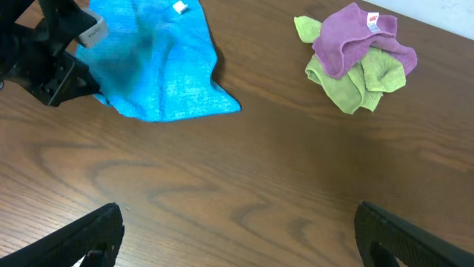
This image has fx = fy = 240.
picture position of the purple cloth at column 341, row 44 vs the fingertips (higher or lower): higher
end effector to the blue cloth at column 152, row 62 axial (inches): 14.9
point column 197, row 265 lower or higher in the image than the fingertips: lower
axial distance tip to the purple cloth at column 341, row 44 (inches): 14.3
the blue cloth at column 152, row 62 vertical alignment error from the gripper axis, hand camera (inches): 0.2 up
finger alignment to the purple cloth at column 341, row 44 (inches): 7.1 right, then 1.5 up
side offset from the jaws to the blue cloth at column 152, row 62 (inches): 6.1 left
